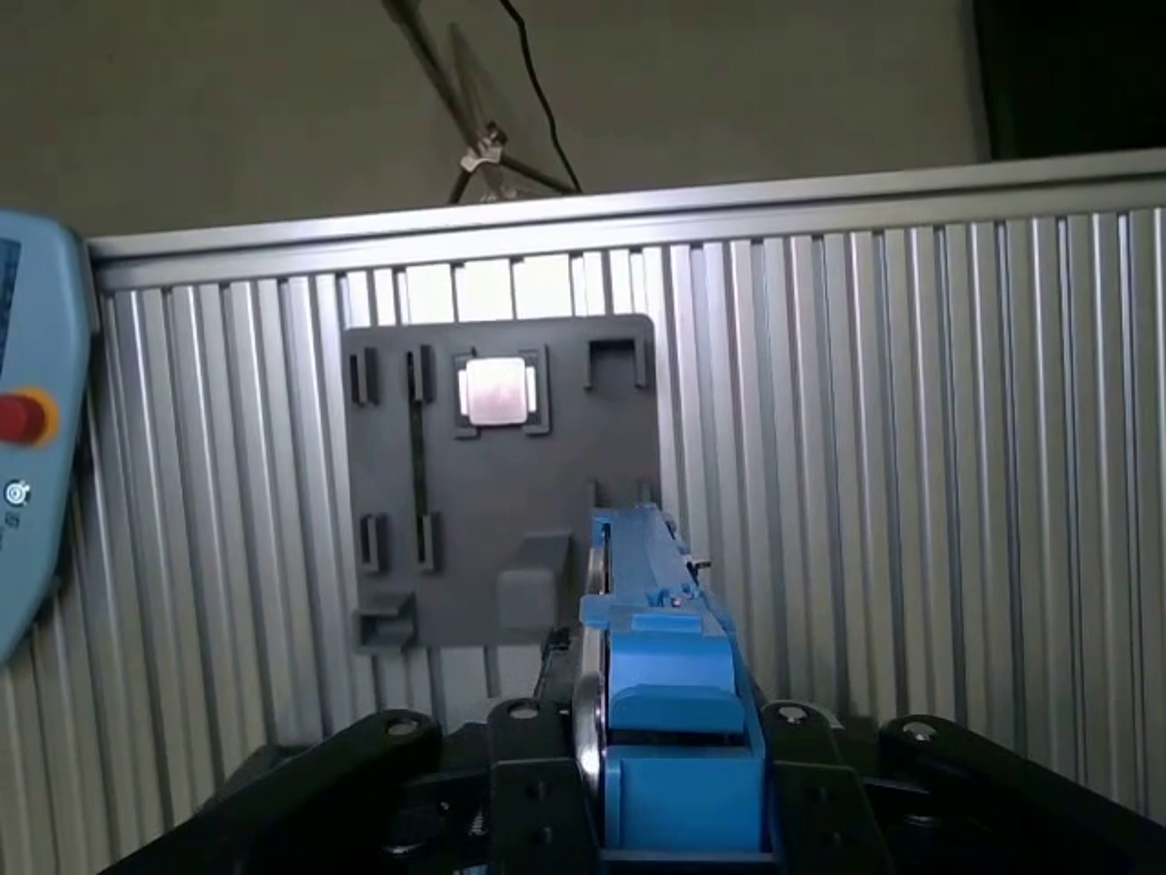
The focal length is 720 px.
What is the distance between the camera and the square chip? Answer: 45.6 centimetres
I'm curious how wide the grey tray is. Answer: 20.4 centimetres
